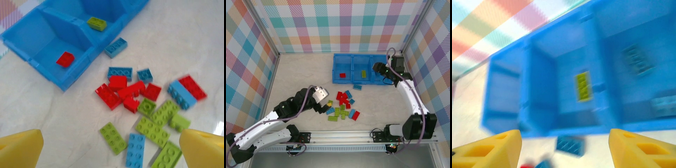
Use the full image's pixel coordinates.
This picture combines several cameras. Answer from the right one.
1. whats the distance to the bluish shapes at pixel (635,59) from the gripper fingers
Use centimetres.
26.5 centimeters.
